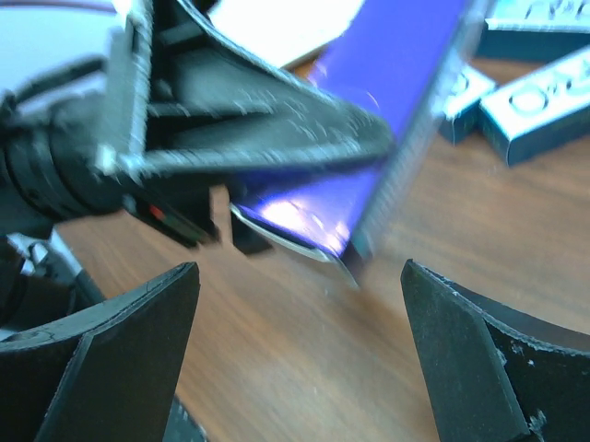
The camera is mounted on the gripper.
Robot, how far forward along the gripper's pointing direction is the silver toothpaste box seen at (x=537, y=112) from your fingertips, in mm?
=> approximately 158 mm
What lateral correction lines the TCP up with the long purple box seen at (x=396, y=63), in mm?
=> right 35 mm
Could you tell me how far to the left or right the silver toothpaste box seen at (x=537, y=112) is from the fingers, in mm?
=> right 180 mm
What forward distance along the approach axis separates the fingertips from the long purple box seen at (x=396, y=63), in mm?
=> approximately 44 mm
